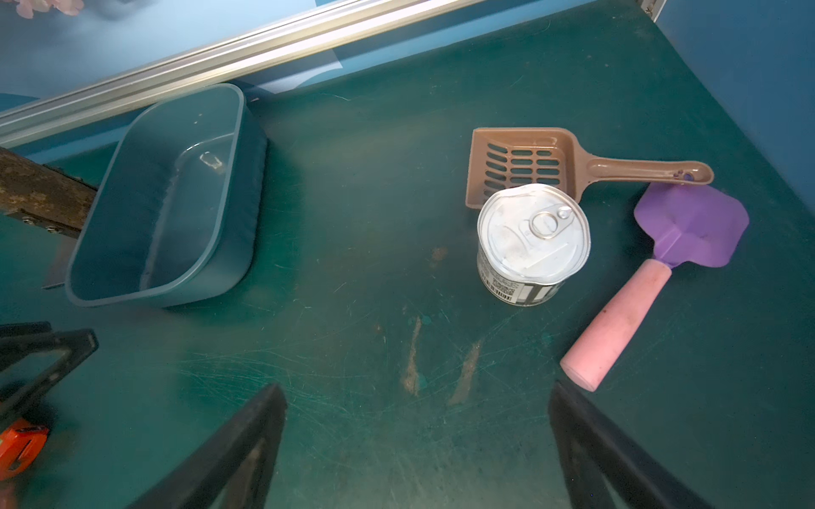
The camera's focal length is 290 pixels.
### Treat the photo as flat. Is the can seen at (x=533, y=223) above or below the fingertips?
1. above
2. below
1. above

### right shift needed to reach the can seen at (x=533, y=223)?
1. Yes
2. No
1. Yes

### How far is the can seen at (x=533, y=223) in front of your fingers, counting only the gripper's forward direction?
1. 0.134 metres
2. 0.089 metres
1. 0.134 metres

